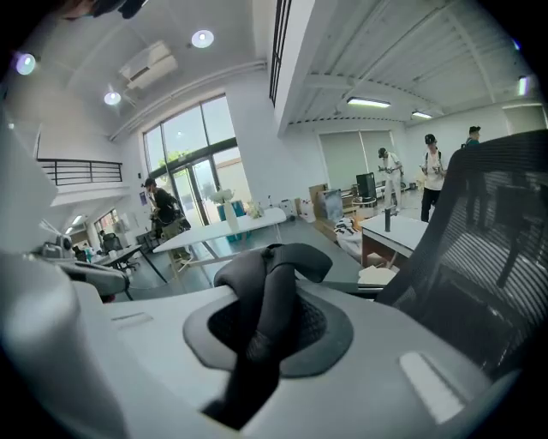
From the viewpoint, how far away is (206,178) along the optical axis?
12.791ft

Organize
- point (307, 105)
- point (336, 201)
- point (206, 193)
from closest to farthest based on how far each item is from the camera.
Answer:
point (307, 105) < point (336, 201) < point (206, 193)

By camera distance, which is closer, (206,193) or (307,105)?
(307,105)

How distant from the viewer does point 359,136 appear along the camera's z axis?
3.454 m

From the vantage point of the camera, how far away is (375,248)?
102.7 centimetres

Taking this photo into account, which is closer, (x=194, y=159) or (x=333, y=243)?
(x=333, y=243)

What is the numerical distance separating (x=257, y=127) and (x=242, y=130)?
17.20 inches

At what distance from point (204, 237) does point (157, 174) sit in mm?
4765

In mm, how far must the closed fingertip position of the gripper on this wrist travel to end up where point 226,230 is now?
940

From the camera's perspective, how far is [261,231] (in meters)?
3.223

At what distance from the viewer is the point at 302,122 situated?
129.52 inches

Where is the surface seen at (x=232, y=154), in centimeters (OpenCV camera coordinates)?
(-119.5, -192.9, 377.5)

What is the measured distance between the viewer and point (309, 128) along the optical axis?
335.0 centimetres

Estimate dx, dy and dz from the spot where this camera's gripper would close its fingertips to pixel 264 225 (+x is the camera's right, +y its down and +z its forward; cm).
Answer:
(-3.8, 0.7, 78.8)

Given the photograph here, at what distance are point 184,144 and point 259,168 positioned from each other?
2759mm

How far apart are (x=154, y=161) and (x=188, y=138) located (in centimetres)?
160.5

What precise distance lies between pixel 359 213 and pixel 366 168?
6.511ft

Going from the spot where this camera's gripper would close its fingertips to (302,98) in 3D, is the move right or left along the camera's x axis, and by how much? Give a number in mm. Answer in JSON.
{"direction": "right", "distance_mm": 656}

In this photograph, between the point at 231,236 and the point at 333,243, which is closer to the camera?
the point at 333,243

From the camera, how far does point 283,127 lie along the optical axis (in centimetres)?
287.7

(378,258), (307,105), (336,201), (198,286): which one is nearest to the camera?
(378,258)

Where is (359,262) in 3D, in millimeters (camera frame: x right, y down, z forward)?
(996, 523, 1256)

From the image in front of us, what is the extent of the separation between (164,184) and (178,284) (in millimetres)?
3830

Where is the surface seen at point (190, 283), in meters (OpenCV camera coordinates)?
(-1.178, 0.987, 1.618)

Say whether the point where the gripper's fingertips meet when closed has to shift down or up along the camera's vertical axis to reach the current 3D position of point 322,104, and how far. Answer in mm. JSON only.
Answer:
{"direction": "up", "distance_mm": 2640}

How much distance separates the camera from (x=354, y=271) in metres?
1.090

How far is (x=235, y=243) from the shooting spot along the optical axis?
2.875 m
